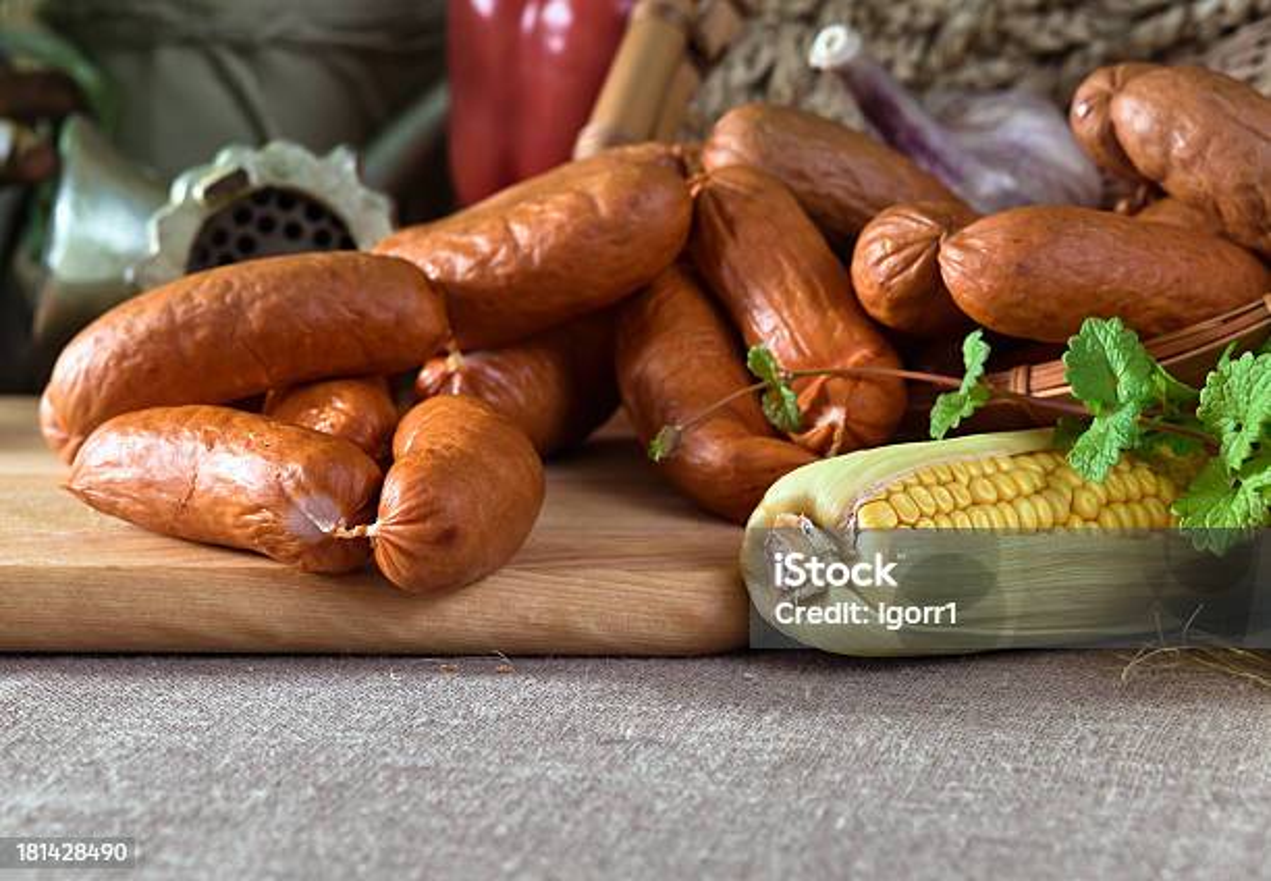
From one end to the other, the perforated metal disc is roughly 0.053 m.
For the green herb leaf at [1112, 391], the width is 0.030 m.
End to end, the sausage link at [244, 339] spans about 0.116 m.
A grasp on the corn cob requires a jaw opening of about 0.054 m.
Straight-line distance, the green herb leaf at [1112, 391] to the perforated metal disc at [266, 229]: 0.380 m.
The sausage link at [244, 339] has a width of 0.037 m.
